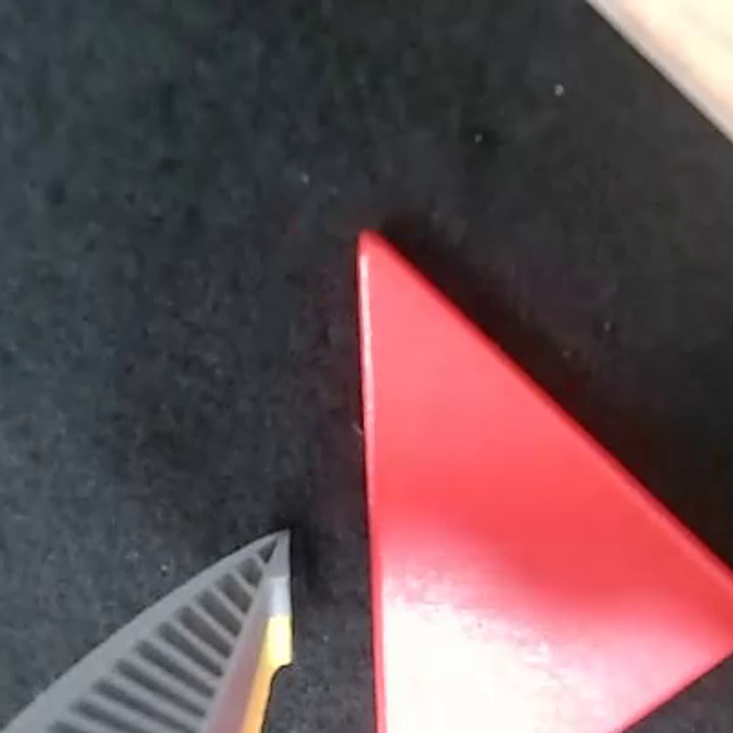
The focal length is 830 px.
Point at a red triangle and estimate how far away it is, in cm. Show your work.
Pixel: (551, 607)
Edge pixels: (374, 556), (697, 542)
Span in the image = sqrt((697 - 374)^2 + (556 - 542)^2) = 323 px
Physical span: about 4.1 cm
Distance from the camera = focal length * physical span / span in the image = 830 * 4.1 / 323 = 10.5 cm
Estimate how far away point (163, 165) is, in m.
0.10
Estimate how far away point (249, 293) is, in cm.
10.3
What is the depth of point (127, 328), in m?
0.10
